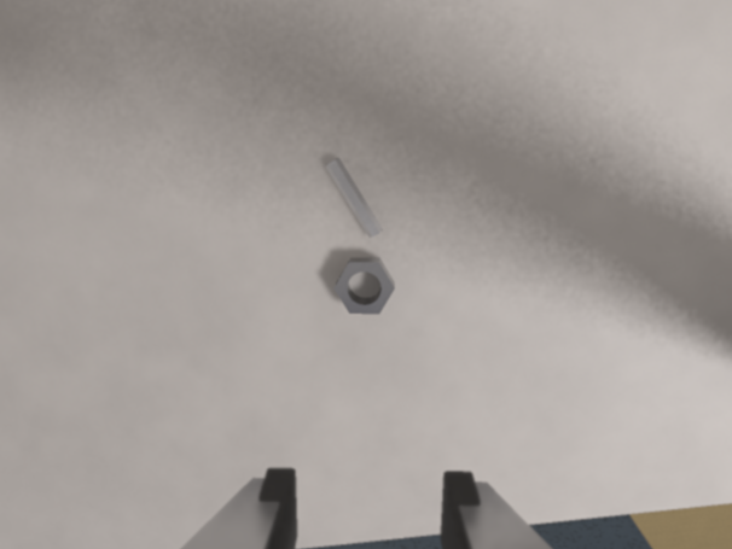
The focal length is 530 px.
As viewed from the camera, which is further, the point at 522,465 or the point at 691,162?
the point at 522,465

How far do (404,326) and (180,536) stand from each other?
22.7 cm

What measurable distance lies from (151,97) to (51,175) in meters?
0.083

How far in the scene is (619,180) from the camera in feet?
1.046

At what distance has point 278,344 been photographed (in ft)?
1.149

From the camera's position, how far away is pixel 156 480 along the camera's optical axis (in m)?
0.376

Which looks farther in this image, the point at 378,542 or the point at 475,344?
the point at 378,542

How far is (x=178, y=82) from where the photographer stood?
31.6cm

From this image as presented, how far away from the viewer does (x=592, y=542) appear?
0.771 meters

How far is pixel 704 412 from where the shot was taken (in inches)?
13.75

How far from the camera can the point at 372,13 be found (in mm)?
304

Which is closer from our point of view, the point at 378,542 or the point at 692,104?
the point at 692,104

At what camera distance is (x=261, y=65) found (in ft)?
1.024

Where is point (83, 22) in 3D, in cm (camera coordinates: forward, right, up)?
(31.0, -16.6, 14.8)

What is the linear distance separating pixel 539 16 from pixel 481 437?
0.862 ft

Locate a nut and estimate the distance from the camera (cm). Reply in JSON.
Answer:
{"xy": [358, 301], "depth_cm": 33.0}

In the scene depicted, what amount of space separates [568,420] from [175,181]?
0.296 meters

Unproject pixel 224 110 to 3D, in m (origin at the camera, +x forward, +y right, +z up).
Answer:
(0.319, -0.085, 0.099)
